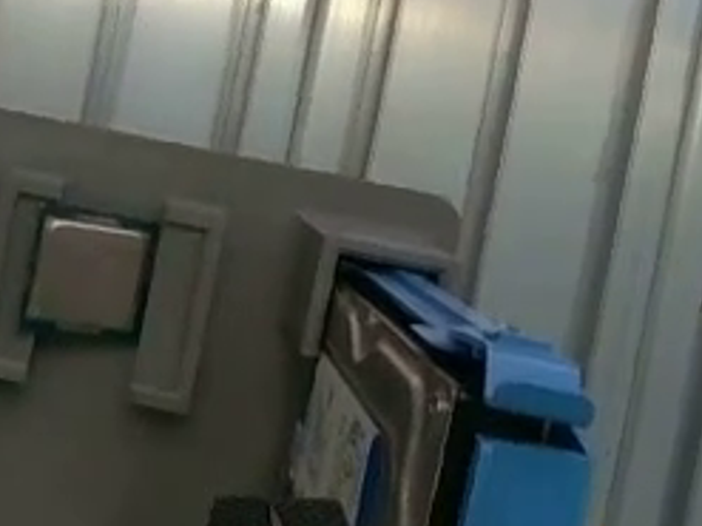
Would you mind estimating how wide the small square silver processor chip at (92, 260) is? (in metres)
=> Approx. 0.030 metres.
